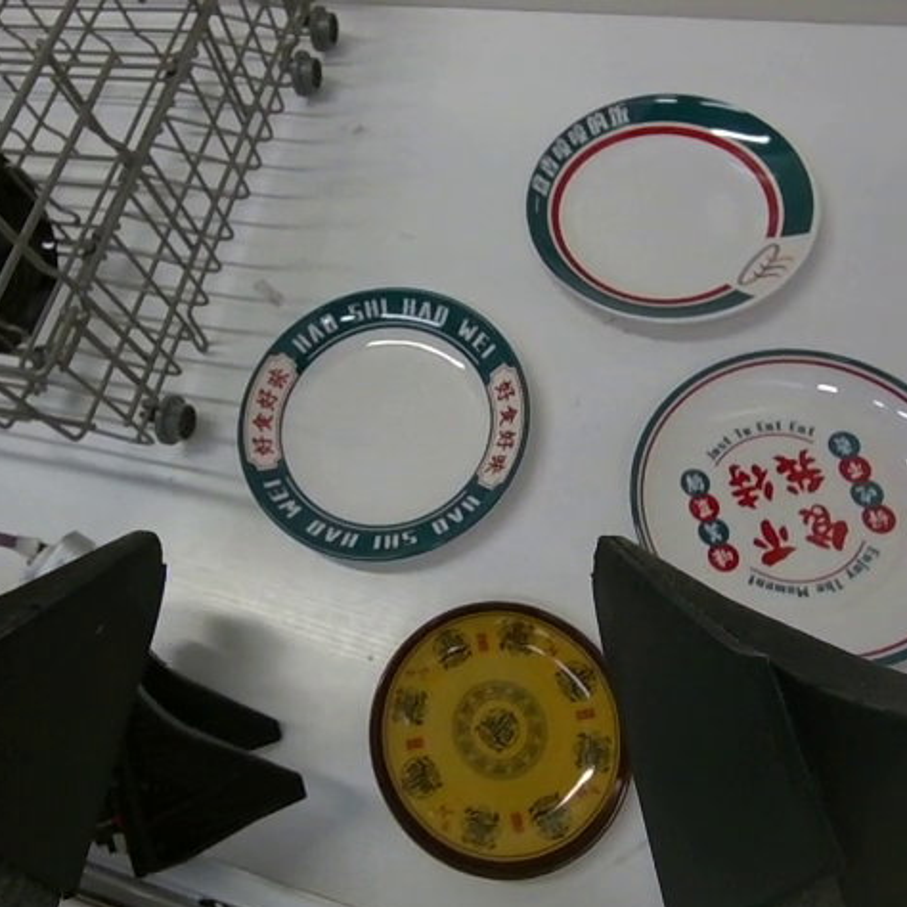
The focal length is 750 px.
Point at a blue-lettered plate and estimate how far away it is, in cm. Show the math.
Location: (383, 421)
Edges: (240, 424), (529, 424)
Span in the image = 529 - 240 = 289 px
Actual span ≈ 19.7 cm
Depth = focal length · actual span / span in the image = 750 · 19.7 / 289 = 51.1 cm
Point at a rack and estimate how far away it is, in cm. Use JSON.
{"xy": [129, 110], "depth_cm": 66.5}
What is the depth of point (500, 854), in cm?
41.4
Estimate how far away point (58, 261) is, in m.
0.61
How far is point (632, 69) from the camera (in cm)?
60.0
